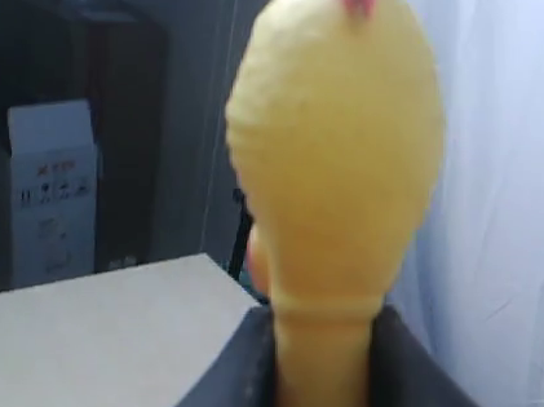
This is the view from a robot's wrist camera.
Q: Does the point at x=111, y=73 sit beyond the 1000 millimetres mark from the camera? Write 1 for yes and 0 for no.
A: 1
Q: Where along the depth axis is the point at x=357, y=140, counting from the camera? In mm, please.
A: 93 millimetres
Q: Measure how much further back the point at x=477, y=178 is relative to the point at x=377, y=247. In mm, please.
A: 728 millimetres
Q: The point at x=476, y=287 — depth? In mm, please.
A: 842 millimetres
